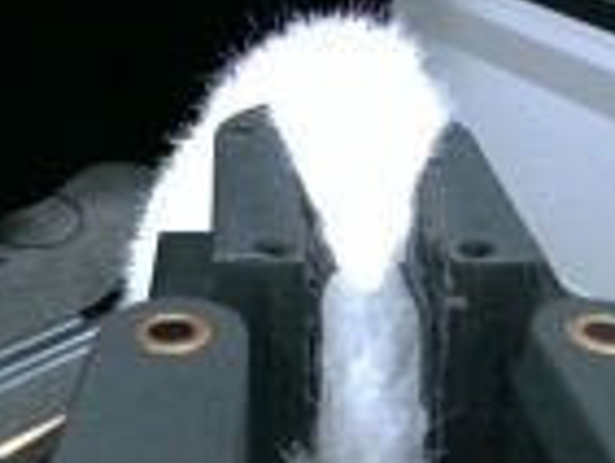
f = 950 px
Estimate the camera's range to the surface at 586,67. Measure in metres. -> Roughly 1.49 metres.
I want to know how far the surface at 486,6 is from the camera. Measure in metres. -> Roughly 1.59 metres.
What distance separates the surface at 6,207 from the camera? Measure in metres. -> Roughly 1.78 metres.
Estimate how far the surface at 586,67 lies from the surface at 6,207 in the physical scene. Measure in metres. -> Roughly 1.07 metres.
